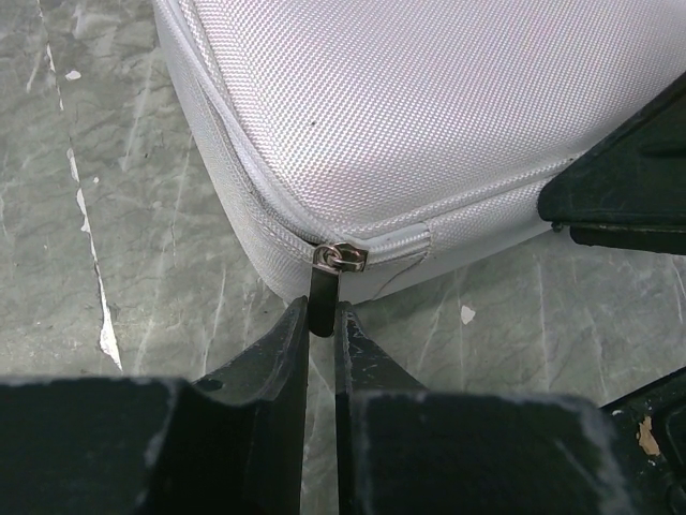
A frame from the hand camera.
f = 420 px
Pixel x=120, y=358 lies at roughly 0.187 m from the camera.
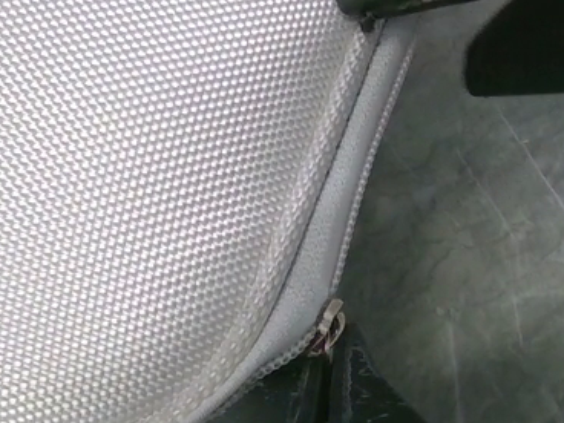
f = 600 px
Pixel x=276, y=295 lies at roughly 0.111 m from the camera.
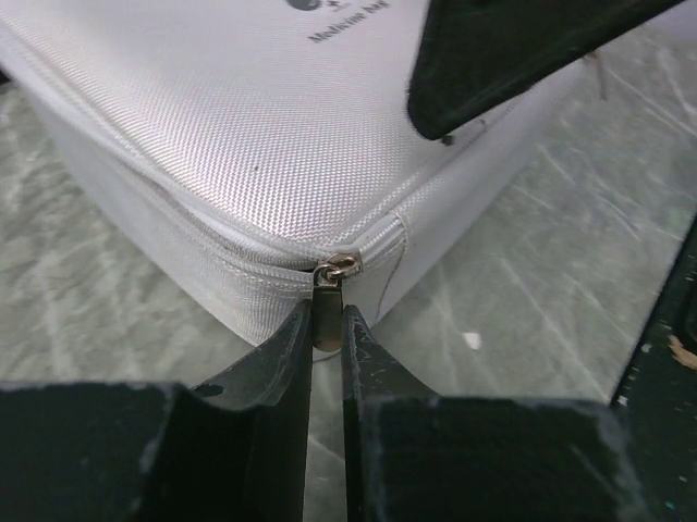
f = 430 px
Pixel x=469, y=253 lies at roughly 0.252 m from the camera.
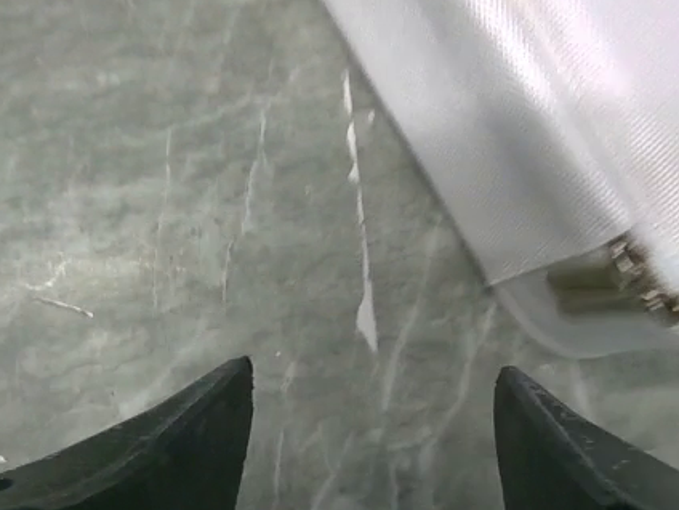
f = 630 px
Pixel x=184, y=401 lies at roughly 0.116 m from the camera.
